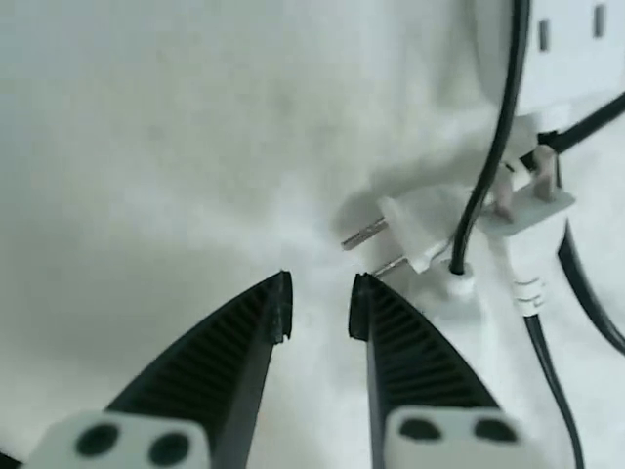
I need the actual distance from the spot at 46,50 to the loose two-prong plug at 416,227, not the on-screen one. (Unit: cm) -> around 11.9cm
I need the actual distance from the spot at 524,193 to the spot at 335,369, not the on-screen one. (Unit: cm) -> around 8.6cm
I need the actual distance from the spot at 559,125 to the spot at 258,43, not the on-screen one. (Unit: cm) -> around 8.8cm
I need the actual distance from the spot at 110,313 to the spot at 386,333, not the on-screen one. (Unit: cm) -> around 10.0cm
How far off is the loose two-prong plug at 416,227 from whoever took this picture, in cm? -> around 13.3cm
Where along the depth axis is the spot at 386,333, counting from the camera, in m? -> around 0.104m
